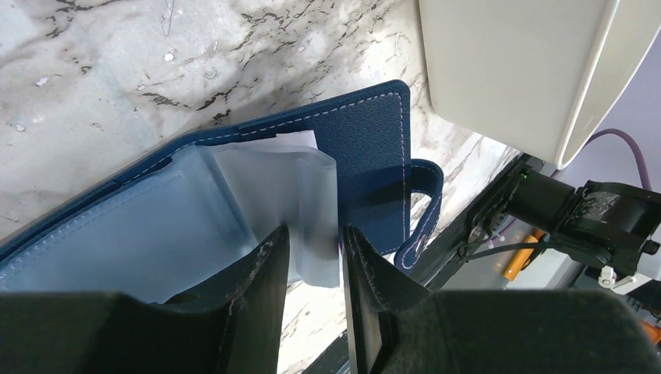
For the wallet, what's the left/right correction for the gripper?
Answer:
Right by 1.7 centimeters.
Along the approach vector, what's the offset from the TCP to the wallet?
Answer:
1.7 centimeters.
